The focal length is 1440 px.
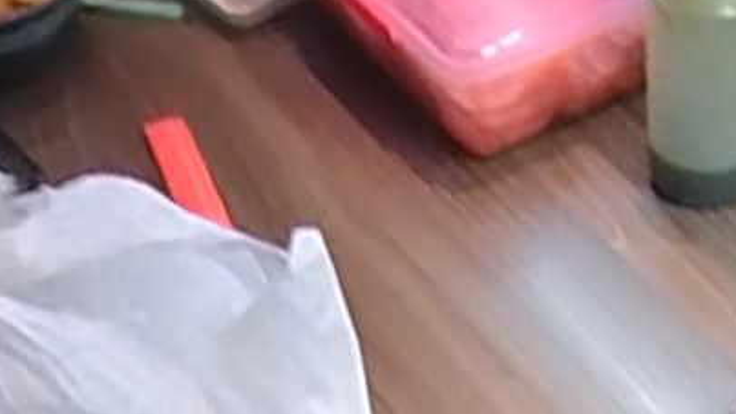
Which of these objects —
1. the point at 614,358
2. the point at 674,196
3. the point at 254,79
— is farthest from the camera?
the point at 254,79

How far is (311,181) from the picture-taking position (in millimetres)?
913

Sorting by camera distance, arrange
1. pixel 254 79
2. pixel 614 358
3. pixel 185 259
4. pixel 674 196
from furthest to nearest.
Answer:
pixel 254 79
pixel 674 196
pixel 614 358
pixel 185 259

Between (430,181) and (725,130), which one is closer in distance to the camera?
(725,130)

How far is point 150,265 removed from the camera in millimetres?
588

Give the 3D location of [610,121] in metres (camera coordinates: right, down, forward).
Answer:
(0.153, -0.054, 0.898)

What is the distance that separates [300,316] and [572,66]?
37.8 centimetres

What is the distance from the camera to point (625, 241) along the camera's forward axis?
0.819m

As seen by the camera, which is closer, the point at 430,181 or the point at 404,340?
the point at 404,340

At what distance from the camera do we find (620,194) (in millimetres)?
855

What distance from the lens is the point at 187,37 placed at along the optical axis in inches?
40.79

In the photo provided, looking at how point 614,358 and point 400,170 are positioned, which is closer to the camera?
point 614,358

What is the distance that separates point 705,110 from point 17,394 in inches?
17.30

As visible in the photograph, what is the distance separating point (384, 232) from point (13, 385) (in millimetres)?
385

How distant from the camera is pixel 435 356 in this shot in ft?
2.485

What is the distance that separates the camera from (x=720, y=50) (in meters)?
0.774

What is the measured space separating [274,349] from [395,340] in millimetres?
214

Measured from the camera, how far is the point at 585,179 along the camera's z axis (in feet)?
2.856

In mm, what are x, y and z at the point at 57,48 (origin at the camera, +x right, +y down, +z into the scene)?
(-209, -108, 992)

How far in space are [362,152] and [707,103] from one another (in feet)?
0.767

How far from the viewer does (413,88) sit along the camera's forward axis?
2.887ft

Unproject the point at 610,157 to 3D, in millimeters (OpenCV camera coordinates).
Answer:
(150, -30, 882)

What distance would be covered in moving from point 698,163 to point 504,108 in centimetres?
12.3
